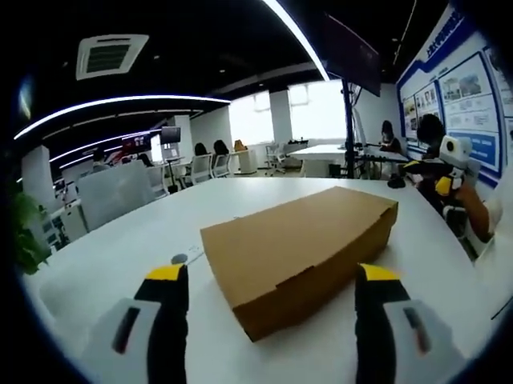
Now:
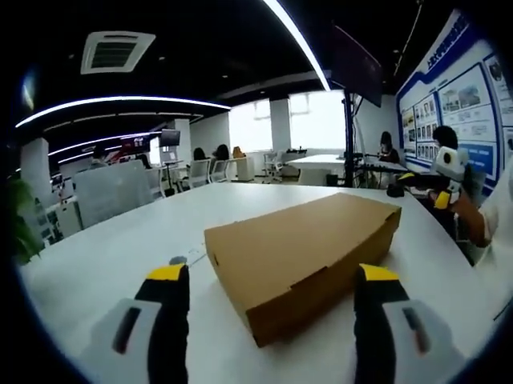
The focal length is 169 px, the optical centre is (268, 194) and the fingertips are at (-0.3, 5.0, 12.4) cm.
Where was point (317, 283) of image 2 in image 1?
[301, 283]
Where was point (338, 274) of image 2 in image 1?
[328, 273]
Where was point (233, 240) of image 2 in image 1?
[227, 239]
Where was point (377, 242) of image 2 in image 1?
[371, 238]
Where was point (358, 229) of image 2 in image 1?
[353, 224]
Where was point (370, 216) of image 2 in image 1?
[366, 211]
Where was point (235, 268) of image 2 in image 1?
[230, 266]
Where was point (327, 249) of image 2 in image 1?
[322, 244]
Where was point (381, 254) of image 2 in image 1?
[378, 248]
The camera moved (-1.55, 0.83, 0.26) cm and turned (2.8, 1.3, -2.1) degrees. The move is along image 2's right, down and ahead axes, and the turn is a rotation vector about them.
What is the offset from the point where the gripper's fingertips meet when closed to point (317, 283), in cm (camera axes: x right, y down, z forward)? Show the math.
Same point in image 1: (301, 283)
Lens distortion: too large to triangulate
Depth ≈ 13.3 cm
Right of the camera ≈ 4.4 cm
Down from the camera ≈ 8.1 cm
Offset = (right, down, depth) - fingertips = (4.4, 8.1, 13.3) - (-0.3, 5.0, 12.4) = (4.7, 3.1, 0.9) cm
If I closed now, would that point be between the fingertips? no
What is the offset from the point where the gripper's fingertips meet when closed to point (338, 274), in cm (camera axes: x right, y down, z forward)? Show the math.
Same point in image 1: (328, 273)
Lens distortion: too large to triangulate
Depth ≈ 15.0 cm
Right of the camera ≈ 7.2 cm
Down from the camera ≈ 8.4 cm
Offset = (right, down, depth) - fingertips = (7.2, 8.4, 15.0) - (-0.3, 5.0, 12.4) = (7.5, 3.4, 2.6) cm
If I closed now, would that point be between the fingertips? no
